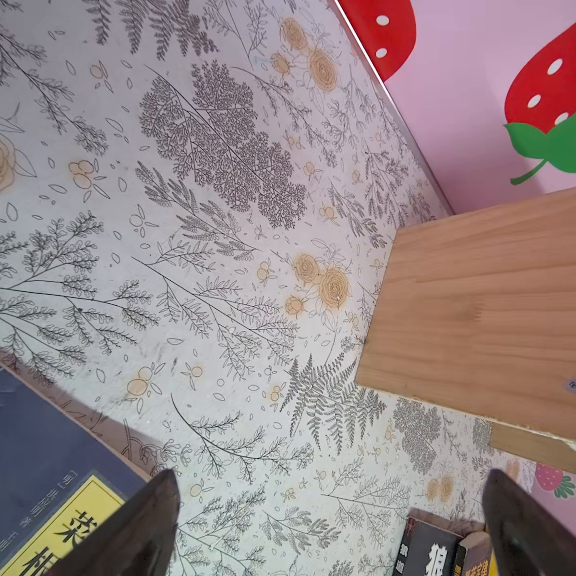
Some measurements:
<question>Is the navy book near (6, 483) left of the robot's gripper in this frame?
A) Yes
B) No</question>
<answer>A) Yes</answer>
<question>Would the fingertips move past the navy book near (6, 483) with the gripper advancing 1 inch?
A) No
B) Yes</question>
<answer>A) No</answer>
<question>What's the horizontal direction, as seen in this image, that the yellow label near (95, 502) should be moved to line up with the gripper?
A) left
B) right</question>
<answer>B) right</answer>
